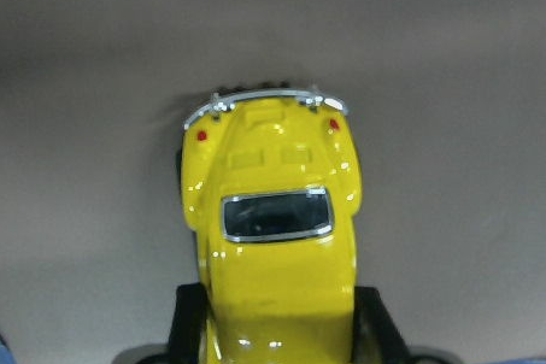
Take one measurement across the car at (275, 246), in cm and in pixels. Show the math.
Real size ≈ 3.9 cm
Opposite edges: (197, 246), (356, 246)
Size in pixels = 356 - 197 = 159 px
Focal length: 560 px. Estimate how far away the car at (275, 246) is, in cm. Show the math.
Depth = focal length * real size / size in pixels = 560 * 3.9 / 159 = 13.7 cm
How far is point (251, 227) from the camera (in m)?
0.133
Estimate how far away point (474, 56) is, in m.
0.147
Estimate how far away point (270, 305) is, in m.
0.135
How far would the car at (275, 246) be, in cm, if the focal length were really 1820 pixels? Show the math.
Depth = focal length * real size / size in pixels = 1820 * 3.9 / 159 = 44.6 cm
